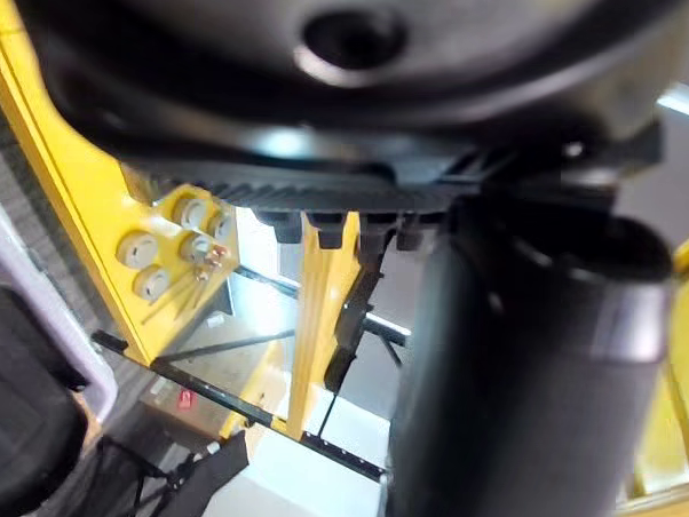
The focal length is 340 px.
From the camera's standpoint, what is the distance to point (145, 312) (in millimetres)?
1001

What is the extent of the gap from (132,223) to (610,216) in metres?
0.955

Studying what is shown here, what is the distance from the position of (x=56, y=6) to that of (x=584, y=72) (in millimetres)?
62

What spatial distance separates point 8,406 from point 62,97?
387 millimetres

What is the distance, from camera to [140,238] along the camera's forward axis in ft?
2.732

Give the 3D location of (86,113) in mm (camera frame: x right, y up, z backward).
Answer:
(-35, 20, -49)

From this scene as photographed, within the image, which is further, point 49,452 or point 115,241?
point 115,241

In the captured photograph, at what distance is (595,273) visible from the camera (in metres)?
0.036

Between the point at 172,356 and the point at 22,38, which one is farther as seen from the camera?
the point at 172,356

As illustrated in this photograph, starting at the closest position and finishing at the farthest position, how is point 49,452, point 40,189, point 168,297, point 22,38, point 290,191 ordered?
point 290,191, point 49,452, point 22,38, point 40,189, point 168,297

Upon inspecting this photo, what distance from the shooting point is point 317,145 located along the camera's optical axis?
0.166 ft

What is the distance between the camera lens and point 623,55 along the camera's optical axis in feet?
0.129

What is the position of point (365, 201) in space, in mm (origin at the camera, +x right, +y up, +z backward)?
(5, 12, -73)

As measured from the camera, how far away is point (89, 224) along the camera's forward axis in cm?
72.9

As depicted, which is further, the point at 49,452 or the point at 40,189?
the point at 40,189

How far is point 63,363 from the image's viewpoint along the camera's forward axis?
0.338 m

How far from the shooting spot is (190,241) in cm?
105.5

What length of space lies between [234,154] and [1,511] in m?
0.504

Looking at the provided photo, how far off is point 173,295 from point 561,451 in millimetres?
1185

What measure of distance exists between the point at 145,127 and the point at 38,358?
376mm

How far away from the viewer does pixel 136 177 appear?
767mm

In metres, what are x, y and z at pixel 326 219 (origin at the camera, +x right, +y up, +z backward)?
(-0.005, 0.011, -0.102)

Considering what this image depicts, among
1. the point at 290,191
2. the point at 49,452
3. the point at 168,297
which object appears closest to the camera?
the point at 290,191
